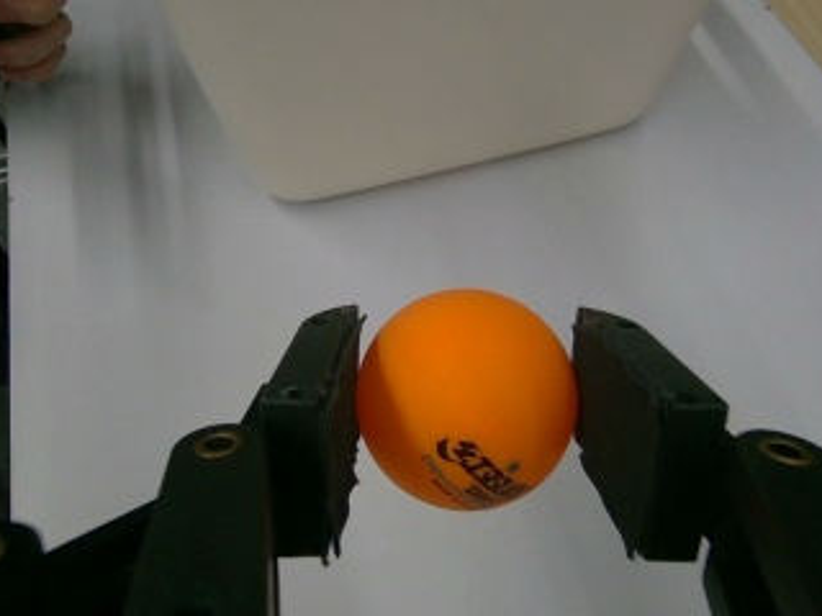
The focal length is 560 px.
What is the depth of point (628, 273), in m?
0.296
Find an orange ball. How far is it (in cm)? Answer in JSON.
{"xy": [466, 399], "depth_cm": 8.2}
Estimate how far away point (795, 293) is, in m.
0.289
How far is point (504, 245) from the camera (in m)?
0.305
